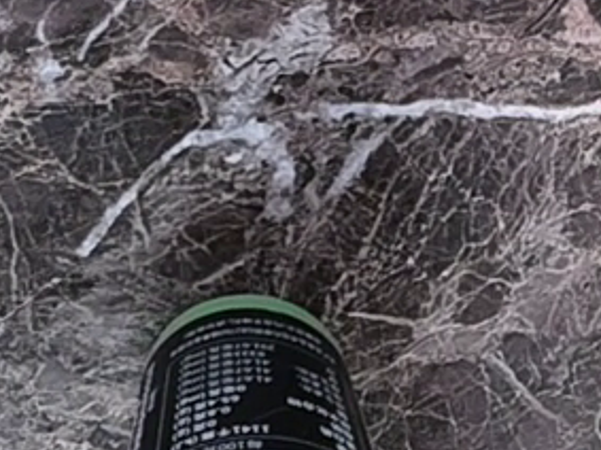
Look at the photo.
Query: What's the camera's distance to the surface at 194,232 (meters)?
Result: Maybe 0.174 m.
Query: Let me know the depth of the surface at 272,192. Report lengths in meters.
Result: It's roughly 0.175 m from the lens.
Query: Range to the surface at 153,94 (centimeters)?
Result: 17.0 cm from the camera.
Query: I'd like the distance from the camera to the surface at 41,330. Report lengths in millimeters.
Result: Roughly 172 mm.
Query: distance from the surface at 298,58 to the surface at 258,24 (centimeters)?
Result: Roughly 1.3 cm.
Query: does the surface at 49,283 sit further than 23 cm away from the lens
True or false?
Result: False
